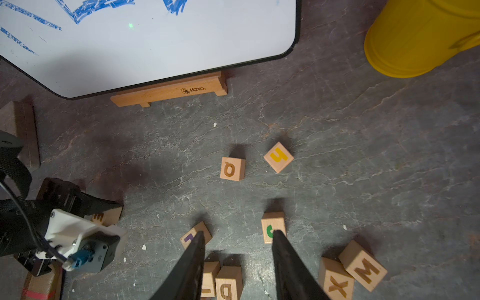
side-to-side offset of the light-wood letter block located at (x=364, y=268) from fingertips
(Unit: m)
0.142 right
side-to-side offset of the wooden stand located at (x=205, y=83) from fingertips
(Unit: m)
0.046 left
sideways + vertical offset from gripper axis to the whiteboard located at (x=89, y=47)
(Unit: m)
0.200 left, then 0.098 up
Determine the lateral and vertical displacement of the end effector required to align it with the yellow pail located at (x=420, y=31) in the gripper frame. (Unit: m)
0.173 right, then 0.108 up
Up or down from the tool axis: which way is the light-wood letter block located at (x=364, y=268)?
down
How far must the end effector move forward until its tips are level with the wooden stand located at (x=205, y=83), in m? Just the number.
0.183
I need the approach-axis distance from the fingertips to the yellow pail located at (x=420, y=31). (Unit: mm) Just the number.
127
